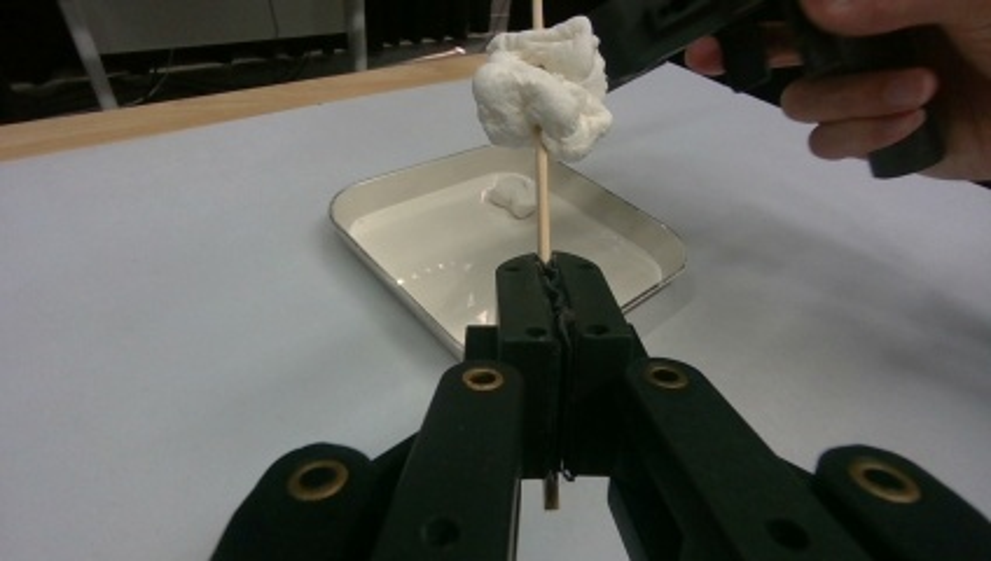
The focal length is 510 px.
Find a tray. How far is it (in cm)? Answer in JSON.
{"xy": [421, 225], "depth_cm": 28.7}
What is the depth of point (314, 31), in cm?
162.7
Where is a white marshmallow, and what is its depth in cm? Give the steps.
Position in the image: (538, 87)
Edge pixels: (477, 110), (605, 82)
Size in pixels = √((605 - 477)² + (110 - 82)²) = 131 px
Real size ≈ 4.5 cm
Distance from the camera = focal length × real size / size in pixels = 510 × 4.5 / 131 = 17.5 cm
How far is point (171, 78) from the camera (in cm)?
170.6
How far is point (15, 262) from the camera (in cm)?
23.2
